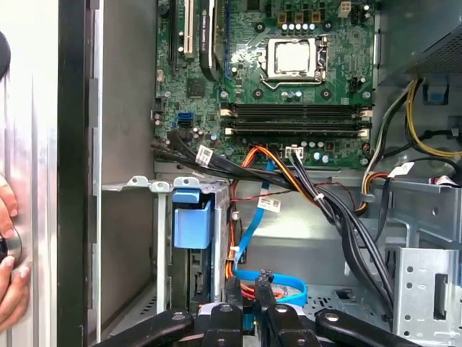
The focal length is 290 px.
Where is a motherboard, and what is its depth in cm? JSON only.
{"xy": [271, 74], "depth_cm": 31.6}
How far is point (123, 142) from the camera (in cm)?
26.9
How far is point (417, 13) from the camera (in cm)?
24.0
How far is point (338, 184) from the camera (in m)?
0.322
